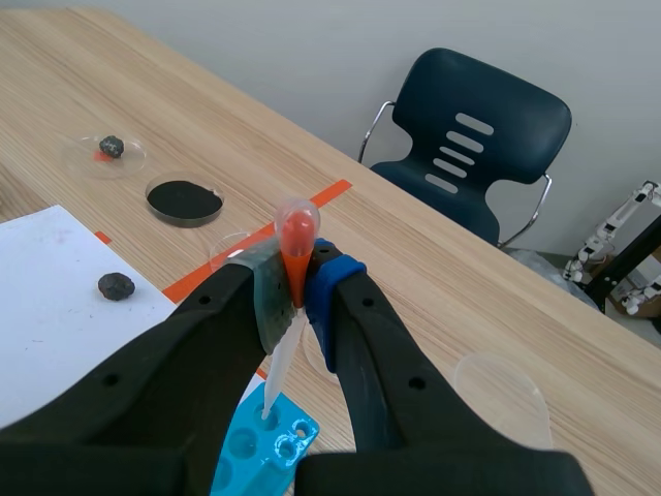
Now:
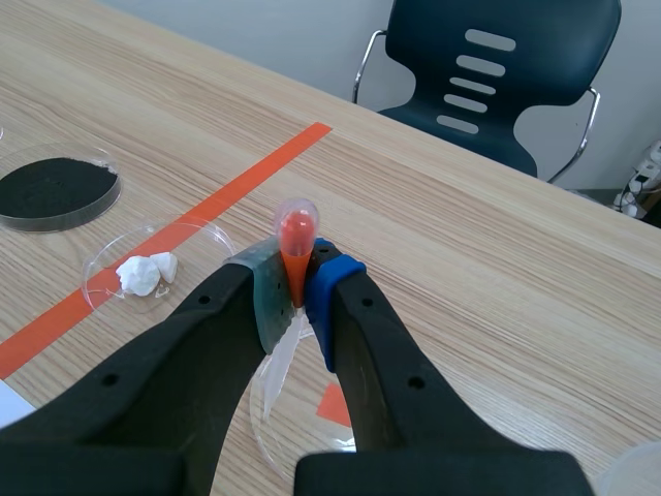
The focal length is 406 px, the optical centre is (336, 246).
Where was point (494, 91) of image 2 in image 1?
[473, 163]
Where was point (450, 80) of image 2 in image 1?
[440, 148]
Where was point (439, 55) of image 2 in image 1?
[433, 128]
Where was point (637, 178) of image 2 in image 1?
[585, 249]
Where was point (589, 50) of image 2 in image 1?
[545, 146]
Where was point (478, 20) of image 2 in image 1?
[468, 106]
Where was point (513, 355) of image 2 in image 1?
[445, 338]
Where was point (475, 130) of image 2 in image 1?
[455, 191]
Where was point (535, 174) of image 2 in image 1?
[497, 233]
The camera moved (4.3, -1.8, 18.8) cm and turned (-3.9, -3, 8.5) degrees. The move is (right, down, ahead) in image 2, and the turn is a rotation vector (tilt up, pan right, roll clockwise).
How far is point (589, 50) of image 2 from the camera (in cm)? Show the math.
Same point in image 1: (545, 146)
Lens distortion: small
Corrected for the turn = (545, 146) rotated by (3.9, 3, -8.5) degrees = (557, 80)
Disparity in x = 557 - 589 = -32 px
Pixels from centre = 557 - 336 = 221 px
Depth = (focal length * move right - pixels from centre * move ahead) / disparity = (406 * 4.3 - 221 * 18.8) / (-32) = (1745.8 - 4154.8) / (-32) = -2409 / (-32) = 75.3 cm
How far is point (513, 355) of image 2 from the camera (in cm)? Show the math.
Same point in image 1: (445, 338)
Lens distortion: small
Corrected for the turn = (445, 338) rotated by (3.9, 3, -8.5) degrees = (477, 292)
Disparity in y = 292 - 355 = -63 px
Pixels from centre = 292 - 246 = 46 px
Depth = (focal length * move down - pixels from centre * move ahead) / disparity = (406 * (-1.8) - 46 * 18.8) / (-63) = (-730.8 - 864.8) / (-63) = -1595.6 / (-63) = 25.3 cm
